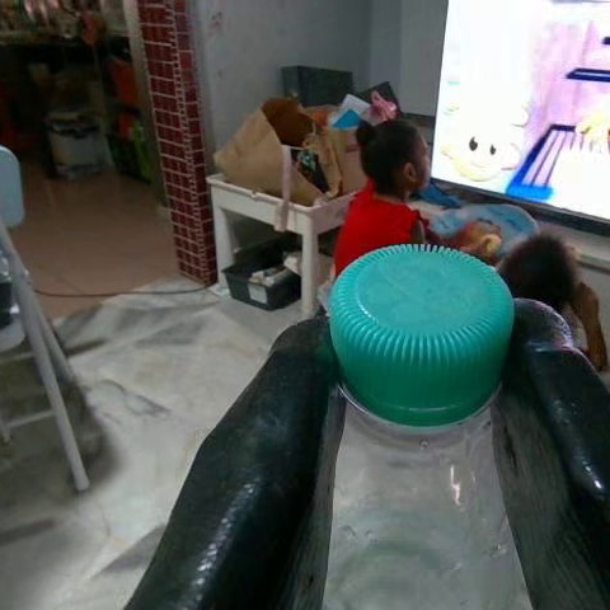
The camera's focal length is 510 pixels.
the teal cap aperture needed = 2.9 centimetres
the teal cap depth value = 7.3 centimetres
